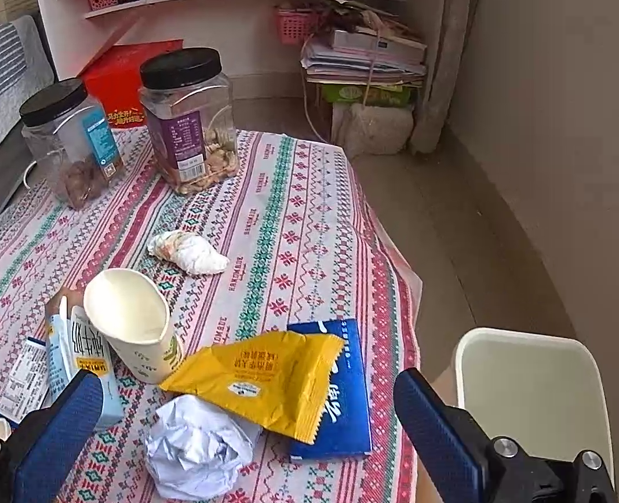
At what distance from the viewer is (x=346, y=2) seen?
2.465 ft

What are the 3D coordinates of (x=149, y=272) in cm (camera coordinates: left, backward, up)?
(16.8, -34.8, -2.1)

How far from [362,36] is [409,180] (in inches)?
15.80

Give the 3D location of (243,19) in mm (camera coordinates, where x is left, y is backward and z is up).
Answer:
(189, -1024, 801)

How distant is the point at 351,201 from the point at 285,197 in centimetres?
8.7

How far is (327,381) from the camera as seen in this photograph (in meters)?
0.22

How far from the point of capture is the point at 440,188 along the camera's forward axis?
92.9 centimetres

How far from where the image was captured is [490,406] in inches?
15.16

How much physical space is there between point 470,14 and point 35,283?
109.9 centimetres

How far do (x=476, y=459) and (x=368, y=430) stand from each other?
0.17 metres

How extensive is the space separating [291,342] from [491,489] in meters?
0.20

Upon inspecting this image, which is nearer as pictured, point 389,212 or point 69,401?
point 69,401

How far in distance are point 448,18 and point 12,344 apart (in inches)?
41.34

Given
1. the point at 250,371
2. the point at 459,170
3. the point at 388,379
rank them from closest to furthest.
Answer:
1. the point at 250,371
2. the point at 388,379
3. the point at 459,170

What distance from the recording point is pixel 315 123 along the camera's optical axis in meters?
1.02

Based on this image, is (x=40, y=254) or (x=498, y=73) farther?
(x=498, y=73)

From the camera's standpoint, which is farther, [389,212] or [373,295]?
[389,212]

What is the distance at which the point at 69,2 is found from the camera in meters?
0.65

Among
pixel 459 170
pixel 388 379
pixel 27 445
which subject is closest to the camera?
pixel 27 445

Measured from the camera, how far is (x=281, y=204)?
412 mm

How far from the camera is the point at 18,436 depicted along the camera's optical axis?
56 millimetres

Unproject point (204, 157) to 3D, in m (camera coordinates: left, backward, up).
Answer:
(0.125, -0.411, 0.115)

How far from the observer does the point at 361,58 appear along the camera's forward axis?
815 millimetres
